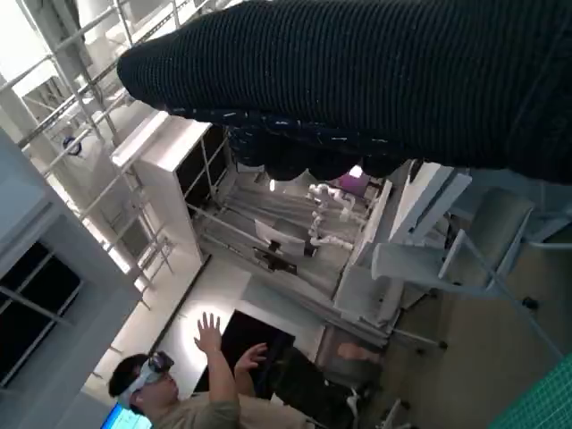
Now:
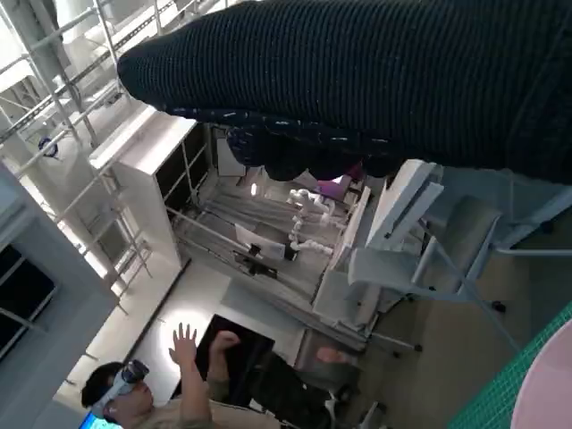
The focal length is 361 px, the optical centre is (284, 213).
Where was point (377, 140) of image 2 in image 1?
on the gripper
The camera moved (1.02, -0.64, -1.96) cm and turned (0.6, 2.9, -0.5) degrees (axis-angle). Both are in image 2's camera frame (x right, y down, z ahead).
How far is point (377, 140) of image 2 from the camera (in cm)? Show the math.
In image 1: it moves with the camera, so can't triangulate
Estimated depth ≈ 7.0 cm
